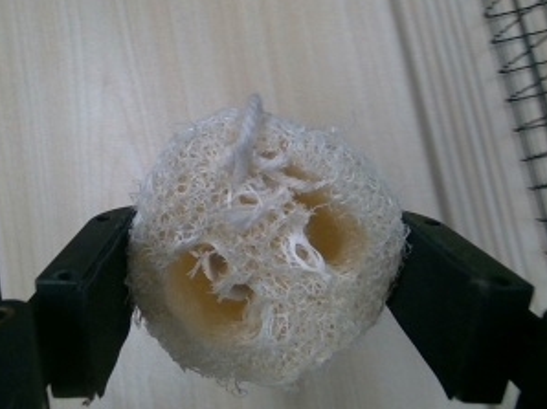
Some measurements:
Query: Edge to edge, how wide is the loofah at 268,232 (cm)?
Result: about 5.8 centimeters
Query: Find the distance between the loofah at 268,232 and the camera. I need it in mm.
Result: about 80 millimeters
